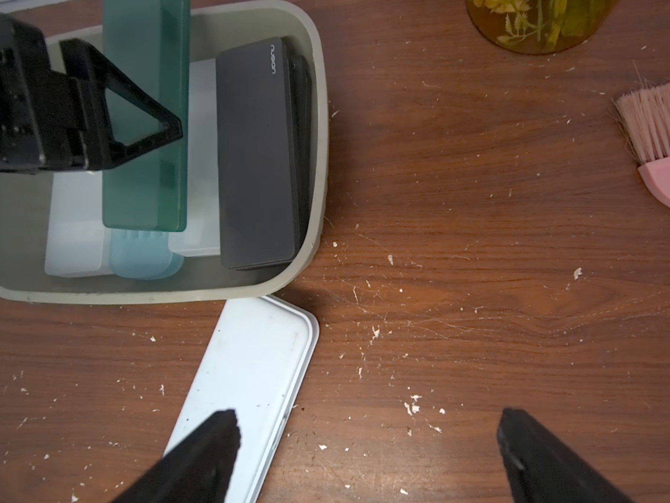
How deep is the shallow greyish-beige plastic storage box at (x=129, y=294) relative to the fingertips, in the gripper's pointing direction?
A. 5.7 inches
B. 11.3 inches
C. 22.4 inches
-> A. 5.7 inches
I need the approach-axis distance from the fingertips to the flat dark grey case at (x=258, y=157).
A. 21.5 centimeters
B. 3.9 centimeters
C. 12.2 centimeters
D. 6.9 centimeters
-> A. 21.5 centimeters
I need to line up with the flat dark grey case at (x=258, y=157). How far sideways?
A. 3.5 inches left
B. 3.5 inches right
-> A. 3.5 inches left
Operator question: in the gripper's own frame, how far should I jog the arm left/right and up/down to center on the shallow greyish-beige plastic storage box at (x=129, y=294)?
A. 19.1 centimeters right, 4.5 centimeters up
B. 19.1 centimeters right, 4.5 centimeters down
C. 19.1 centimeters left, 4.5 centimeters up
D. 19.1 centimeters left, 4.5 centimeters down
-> D. 19.1 centimeters left, 4.5 centimeters down
